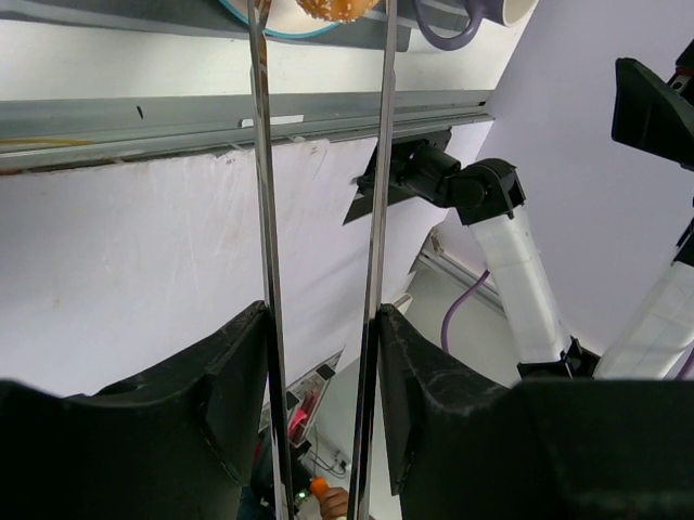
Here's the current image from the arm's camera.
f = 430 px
In this picture, how far from the camera is the surface at (509,138)? (Unit: inches) No need to be exact. Return JSON.
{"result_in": 30}

If you measured from the camera, would the surface at (418,353) or the surface at (530,57) be closer? Return JSON.
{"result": "surface at (418,353)"}

How far is the surface at (567,342) from me, looking through this camera? (Unit: inches) No need to be exact. Return JSON.
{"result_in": 21}

Report the depth value at the surface at (425,268). (Unit: inches) No need to be exact. Return JSON.
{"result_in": 38}

I'd like to know the distance between the surface at (492,192) and the surface at (425,268). (Unit: inches) No need to be exact. Return JSON.
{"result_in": 19}

